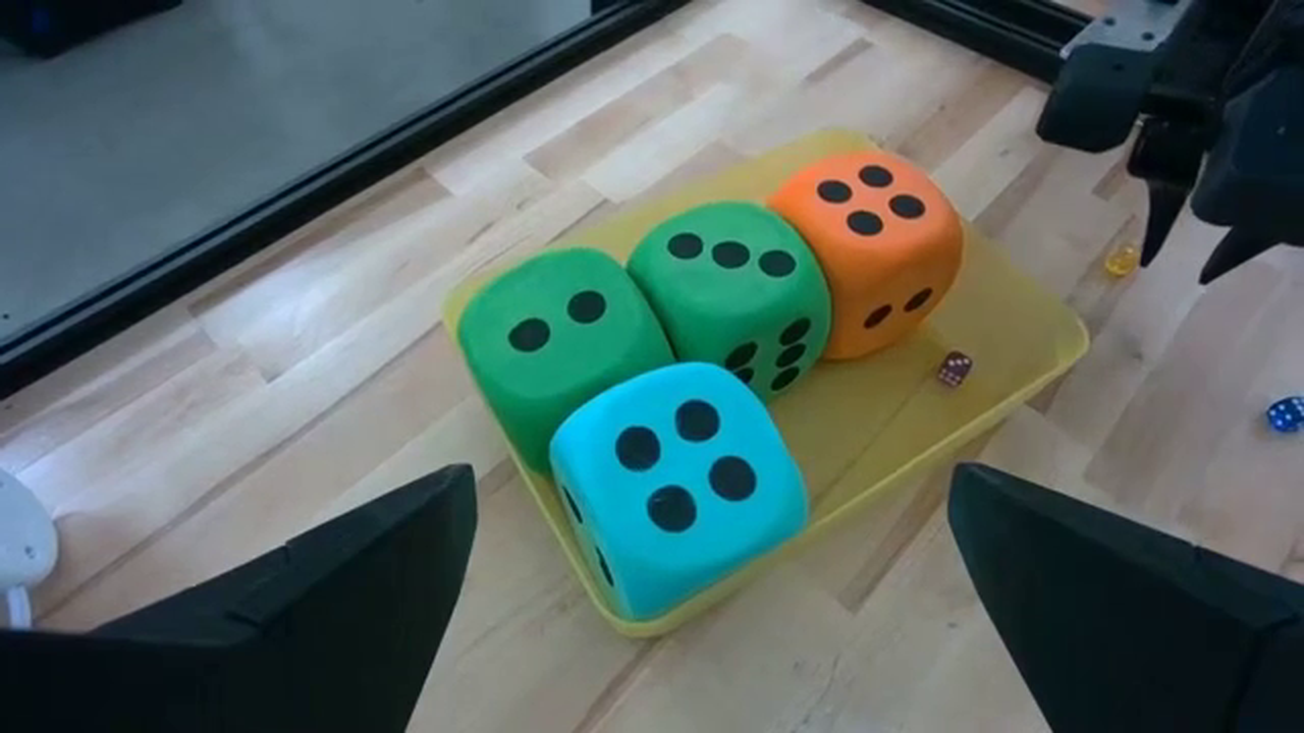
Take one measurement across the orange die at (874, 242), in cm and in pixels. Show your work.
True span ≈ 9.8 cm
Edge pixels: (843, 156), (908, 332)
Apparent span = √((908 − 843)² + (332 − 156)²) = 188 px
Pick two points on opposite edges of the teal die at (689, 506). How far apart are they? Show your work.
True span ≈ 8.0 cm
Edge pixels: (621, 384), (728, 576)
Apparent span = √((728 − 621)² + (576 − 384)²) = 220 px
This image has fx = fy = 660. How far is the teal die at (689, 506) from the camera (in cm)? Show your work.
Distance = focal length × true span / apparent span = 660 × 8.0 / 220 = 24.0 cm
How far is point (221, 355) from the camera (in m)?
0.375
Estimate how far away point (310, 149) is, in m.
1.871
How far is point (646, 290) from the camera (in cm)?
29.9
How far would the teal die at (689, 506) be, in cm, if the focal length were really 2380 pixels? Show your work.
Distance = focal length × true span / apparent span = 2380 × 8.0 / 220 = 86.5 cm
